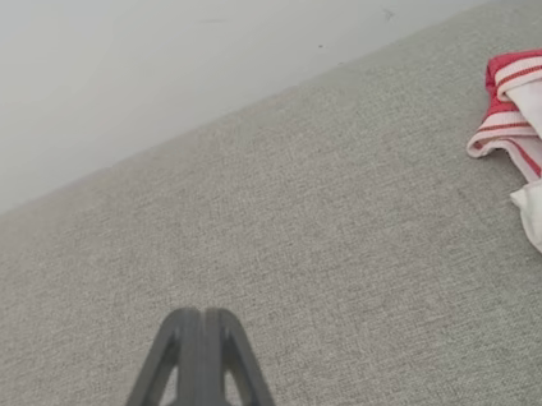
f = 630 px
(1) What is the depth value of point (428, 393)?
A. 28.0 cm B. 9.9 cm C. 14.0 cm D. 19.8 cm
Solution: D
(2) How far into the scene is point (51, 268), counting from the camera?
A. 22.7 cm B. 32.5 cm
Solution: B
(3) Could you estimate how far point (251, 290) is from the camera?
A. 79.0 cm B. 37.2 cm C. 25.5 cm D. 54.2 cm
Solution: C
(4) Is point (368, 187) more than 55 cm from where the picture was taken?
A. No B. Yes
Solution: A
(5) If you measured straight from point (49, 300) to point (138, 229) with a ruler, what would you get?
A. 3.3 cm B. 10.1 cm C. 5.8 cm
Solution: C
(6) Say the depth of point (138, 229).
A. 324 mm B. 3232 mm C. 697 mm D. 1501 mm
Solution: A
